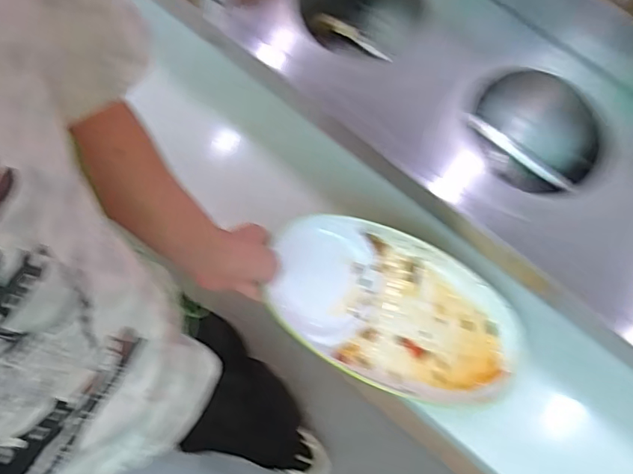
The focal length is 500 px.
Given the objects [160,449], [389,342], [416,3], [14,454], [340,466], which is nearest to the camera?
[14,454]

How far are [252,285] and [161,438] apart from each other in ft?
0.601

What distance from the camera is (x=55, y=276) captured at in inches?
10.90

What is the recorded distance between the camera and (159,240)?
488 mm

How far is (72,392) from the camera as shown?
0.353m

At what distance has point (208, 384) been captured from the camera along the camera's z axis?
1.840 feet

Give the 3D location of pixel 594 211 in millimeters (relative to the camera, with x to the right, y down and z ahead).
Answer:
(360, -32, 653)

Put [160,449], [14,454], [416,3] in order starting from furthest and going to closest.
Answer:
1. [416,3]
2. [160,449]
3. [14,454]

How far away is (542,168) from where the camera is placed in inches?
28.39

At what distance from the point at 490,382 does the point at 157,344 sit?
45.3 centimetres

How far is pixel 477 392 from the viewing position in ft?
2.167

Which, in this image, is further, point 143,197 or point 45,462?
point 143,197

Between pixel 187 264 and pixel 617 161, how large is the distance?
0.601m

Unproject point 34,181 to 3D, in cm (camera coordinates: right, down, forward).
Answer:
(-14.2, -2.8, 25.5)

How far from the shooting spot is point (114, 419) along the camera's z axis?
0.406 m

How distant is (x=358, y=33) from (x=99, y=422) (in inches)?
25.61

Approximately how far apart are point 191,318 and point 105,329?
0.893ft

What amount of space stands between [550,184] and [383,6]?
14.53 inches

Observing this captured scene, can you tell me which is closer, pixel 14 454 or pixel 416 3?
pixel 14 454

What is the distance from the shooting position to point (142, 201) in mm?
463

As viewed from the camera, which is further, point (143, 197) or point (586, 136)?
point (586, 136)

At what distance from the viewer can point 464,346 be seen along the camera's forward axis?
684 mm

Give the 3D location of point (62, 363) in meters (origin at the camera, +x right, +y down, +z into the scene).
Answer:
(-0.165, 0.083, 0.329)
